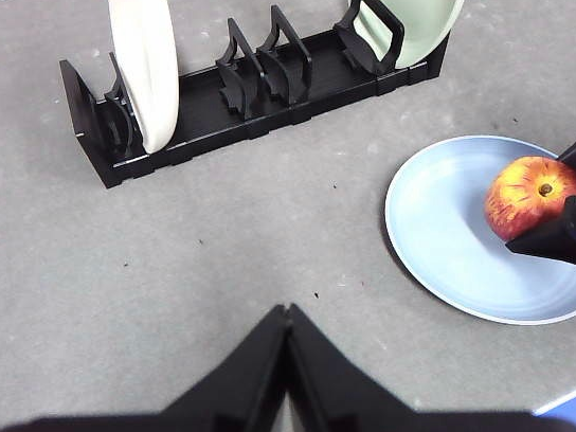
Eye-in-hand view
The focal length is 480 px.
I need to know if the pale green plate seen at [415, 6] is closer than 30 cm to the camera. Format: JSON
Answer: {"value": false}
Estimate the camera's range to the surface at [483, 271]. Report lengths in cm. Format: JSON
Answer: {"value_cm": 42.4}
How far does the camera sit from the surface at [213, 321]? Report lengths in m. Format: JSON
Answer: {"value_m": 0.417}
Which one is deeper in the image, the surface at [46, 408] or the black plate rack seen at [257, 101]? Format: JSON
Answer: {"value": "black plate rack seen at [257, 101]"}
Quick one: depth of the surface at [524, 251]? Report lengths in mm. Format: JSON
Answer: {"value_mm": 383}
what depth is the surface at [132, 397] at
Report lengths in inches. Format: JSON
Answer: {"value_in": 15.1}
